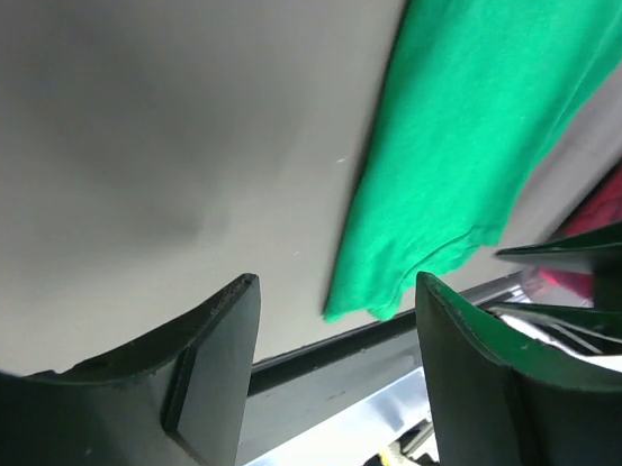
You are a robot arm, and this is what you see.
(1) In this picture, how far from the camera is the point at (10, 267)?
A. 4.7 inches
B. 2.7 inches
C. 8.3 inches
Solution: A
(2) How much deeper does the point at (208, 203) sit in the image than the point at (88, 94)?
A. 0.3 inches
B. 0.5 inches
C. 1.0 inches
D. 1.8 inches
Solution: D
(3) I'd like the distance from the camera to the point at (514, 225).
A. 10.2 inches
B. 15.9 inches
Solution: B
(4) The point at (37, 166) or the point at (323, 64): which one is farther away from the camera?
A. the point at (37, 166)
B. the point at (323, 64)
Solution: B
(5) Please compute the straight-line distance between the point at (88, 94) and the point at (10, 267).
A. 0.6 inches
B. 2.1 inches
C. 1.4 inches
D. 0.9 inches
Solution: B
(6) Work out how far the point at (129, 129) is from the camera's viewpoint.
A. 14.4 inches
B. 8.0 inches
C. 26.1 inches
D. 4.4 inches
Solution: D
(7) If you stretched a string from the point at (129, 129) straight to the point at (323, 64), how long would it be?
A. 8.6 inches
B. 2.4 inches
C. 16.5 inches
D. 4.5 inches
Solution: B
